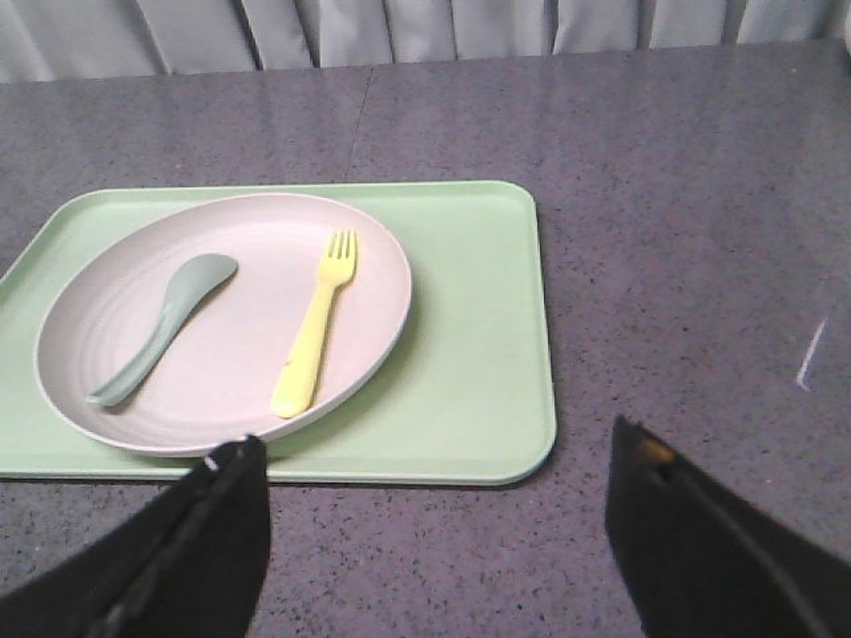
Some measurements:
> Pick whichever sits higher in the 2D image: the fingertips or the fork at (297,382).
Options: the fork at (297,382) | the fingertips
the fork at (297,382)
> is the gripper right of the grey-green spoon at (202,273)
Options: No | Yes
Yes
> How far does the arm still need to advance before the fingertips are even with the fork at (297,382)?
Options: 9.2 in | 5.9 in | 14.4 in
9.2 in
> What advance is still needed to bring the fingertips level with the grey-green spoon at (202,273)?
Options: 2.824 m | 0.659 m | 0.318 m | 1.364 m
0.318 m
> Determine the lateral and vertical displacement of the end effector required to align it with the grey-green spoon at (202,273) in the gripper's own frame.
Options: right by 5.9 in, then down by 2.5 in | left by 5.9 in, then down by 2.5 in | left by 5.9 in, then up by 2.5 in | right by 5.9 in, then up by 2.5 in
left by 5.9 in, then down by 2.5 in
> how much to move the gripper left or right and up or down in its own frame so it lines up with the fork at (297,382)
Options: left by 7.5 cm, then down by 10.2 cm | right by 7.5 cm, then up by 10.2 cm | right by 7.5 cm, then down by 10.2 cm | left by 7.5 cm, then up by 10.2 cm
left by 7.5 cm, then down by 10.2 cm
